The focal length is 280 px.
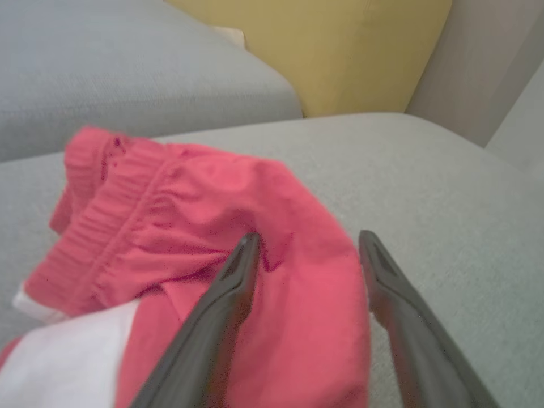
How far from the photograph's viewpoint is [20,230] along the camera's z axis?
0.175 meters

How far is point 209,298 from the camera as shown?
0.077 metres

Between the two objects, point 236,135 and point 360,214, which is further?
point 236,135

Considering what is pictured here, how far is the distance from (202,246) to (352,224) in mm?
139

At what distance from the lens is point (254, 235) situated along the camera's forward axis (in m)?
0.101

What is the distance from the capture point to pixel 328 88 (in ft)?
1.992

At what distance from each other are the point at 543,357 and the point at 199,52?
2.254 feet

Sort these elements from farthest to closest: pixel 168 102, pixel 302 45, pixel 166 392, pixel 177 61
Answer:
pixel 302 45
pixel 177 61
pixel 168 102
pixel 166 392

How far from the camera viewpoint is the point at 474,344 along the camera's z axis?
0.154 metres

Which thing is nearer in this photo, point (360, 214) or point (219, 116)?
point (360, 214)

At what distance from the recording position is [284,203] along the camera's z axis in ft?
0.364

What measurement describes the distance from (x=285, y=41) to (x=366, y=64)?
0.203 m

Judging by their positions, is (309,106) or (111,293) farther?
(309,106)

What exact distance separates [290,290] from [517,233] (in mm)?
293

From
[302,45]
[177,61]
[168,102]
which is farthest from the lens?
[302,45]

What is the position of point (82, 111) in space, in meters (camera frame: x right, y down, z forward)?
(-0.261, -0.128, 0.417)

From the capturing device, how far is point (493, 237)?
0.792 feet

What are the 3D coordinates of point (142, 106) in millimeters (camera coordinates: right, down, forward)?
(-197, -150, 456)

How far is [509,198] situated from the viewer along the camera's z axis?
0.311 meters

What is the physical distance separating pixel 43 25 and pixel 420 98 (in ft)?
2.745

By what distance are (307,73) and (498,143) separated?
2.236 ft

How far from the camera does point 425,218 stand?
242mm

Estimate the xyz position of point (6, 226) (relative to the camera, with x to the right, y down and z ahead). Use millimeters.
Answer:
(-157, 13, 177)
